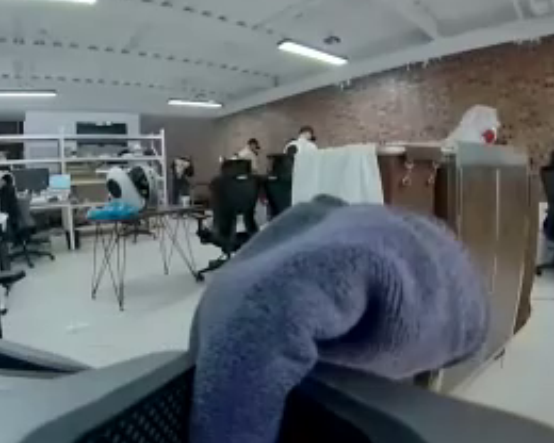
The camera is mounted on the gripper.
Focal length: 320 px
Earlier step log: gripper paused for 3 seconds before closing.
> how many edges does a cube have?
A cube has 12 edges.
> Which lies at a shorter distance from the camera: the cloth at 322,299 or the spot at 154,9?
The cloth at 322,299.
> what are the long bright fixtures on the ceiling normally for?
They light up the room.
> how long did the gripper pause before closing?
It paused for 3 seconds.
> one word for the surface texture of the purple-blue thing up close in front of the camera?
Fuzzy
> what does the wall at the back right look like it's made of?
Reddish-brown brick
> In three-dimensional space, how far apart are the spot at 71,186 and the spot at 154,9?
3.02 m.
